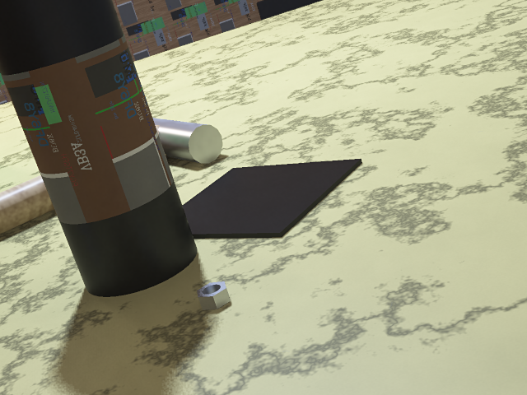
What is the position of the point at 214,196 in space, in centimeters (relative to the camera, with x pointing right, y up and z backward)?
(-2.9, 0.1, -50.4)

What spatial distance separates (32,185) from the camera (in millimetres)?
566

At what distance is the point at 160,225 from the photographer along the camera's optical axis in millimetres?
409

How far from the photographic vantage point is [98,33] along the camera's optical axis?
38.0 centimetres

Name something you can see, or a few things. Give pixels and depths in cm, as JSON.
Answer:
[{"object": "tile", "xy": [263, 198], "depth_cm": 47.6}]

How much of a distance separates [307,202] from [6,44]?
0.171m

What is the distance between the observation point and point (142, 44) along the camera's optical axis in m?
2.936

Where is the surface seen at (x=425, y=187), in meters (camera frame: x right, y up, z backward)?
(0.082, 0.005, -0.431)

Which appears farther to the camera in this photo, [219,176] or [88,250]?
[219,176]

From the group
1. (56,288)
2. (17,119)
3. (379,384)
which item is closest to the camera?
(379,384)

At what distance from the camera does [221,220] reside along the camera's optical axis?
46.2cm

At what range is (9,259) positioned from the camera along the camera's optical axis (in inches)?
20.16

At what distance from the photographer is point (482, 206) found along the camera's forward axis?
0.390 metres

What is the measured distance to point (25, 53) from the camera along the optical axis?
1.224ft

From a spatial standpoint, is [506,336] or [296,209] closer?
[506,336]

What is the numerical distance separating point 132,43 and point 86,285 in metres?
2.584

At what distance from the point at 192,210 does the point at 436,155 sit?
0.141 meters

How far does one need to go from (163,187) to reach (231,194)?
0.092m
